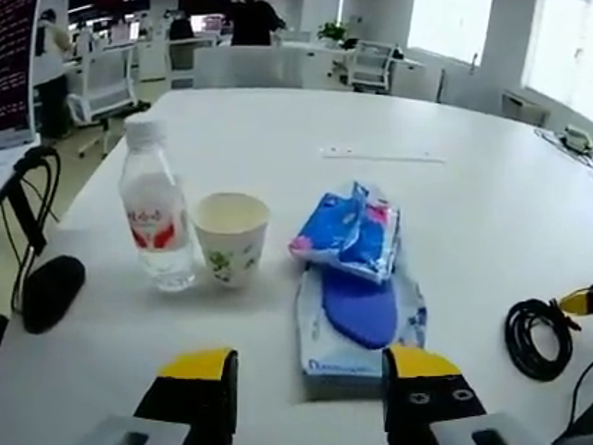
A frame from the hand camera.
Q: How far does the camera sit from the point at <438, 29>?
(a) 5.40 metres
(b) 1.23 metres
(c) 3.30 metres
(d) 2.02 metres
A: c
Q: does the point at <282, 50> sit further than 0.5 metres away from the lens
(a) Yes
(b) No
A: a
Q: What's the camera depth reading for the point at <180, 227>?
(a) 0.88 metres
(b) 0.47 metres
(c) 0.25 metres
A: c
